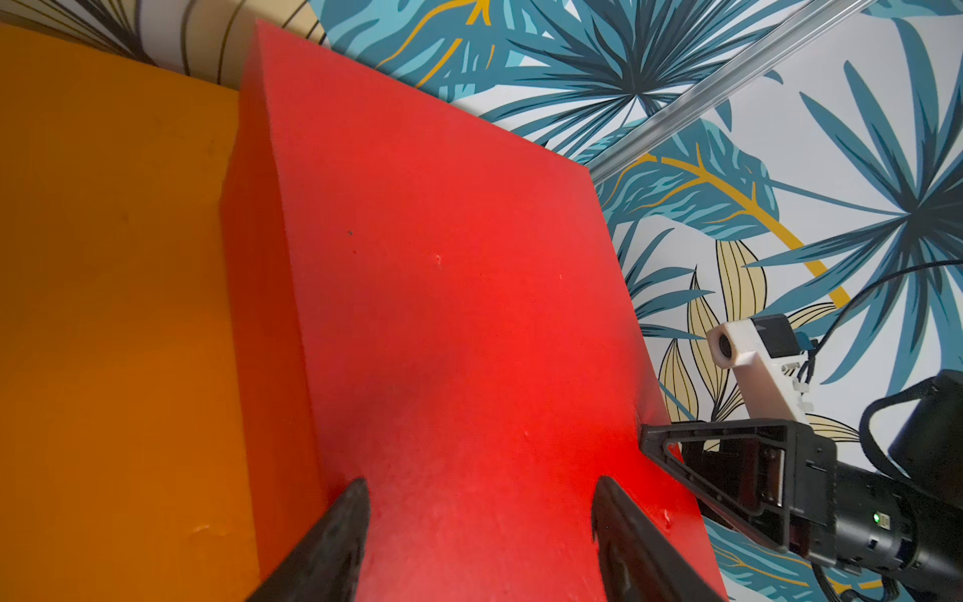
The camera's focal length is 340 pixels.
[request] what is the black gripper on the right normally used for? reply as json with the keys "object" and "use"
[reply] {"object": "black gripper", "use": "grabbing and holding things"}
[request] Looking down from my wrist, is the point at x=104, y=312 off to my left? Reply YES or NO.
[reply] YES
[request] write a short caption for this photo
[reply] a big red box-like object sits in front of leafy patterned wallpaper, with a robot arm close by.
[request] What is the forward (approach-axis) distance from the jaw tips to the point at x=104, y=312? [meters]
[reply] 0.075 meters
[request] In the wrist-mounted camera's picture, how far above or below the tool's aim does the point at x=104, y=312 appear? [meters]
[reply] Up: 0.013 meters
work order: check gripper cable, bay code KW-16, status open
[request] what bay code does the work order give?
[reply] the bay code is KW-16.
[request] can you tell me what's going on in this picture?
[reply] a large, smooth red box-like object fills the middle of the view beside an orange surface, with dark gripper fingers at the bottom, a black robot gripper on the right and tropical leaf wallpaper behind.
